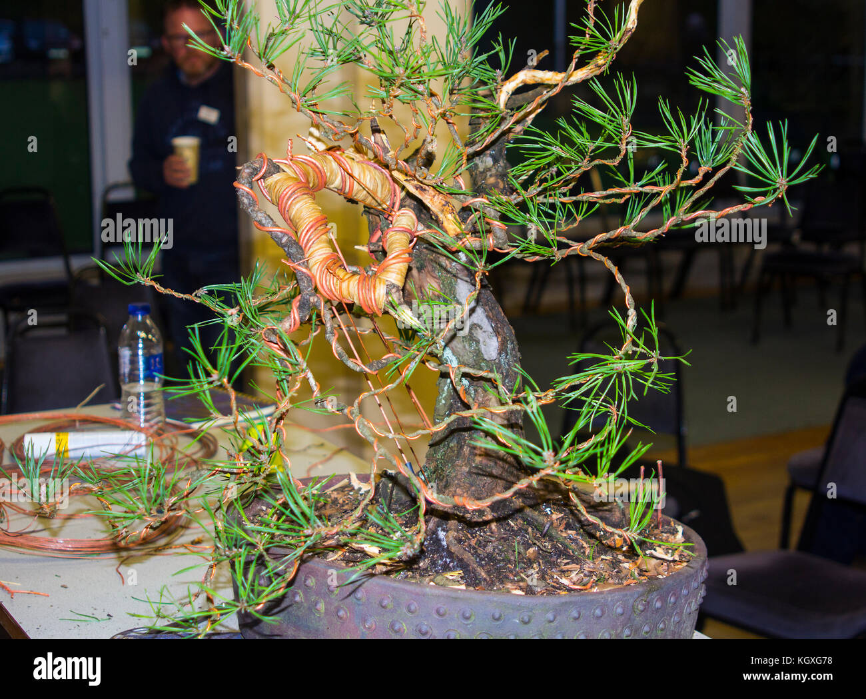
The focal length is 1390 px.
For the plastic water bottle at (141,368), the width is 0.08 meters.
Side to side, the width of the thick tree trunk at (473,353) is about 0.09 meters.
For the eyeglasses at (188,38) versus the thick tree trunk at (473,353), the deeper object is the eyeglasses.
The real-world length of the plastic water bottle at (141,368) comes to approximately 0.23 meters.
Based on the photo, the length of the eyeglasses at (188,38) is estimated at 0.15 meters.
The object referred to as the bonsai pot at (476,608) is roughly 0.47 meters long.
